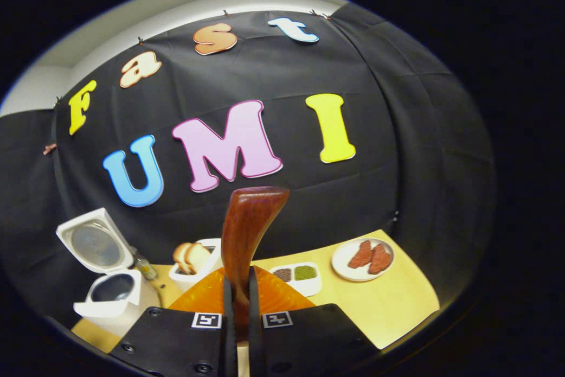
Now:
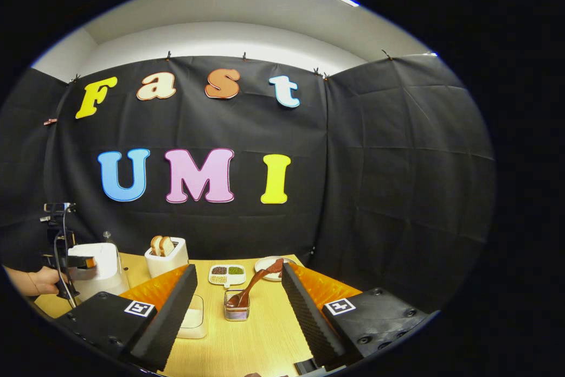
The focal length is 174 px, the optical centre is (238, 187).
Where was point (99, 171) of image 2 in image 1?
[109, 179]
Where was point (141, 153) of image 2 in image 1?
[145, 142]
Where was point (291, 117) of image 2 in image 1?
[317, 52]
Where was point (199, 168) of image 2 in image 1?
[221, 136]
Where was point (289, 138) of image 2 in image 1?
[328, 73]
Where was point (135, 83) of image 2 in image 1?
[115, 76]
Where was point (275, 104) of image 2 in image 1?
[289, 42]
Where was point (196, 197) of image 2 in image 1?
[229, 177]
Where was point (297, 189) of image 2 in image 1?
[364, 135]
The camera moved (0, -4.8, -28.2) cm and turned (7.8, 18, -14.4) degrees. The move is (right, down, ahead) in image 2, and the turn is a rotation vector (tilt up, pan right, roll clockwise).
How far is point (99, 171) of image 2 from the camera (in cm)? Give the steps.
In image 1: (109, 179)
Lens distortion: too large to triangulate
Depth ≈ 71.7 cm
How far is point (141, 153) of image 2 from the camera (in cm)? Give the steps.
In image 1: (145, 142)
Lens distortion: too large to triangulate
Depth ≈ 80.9 cm
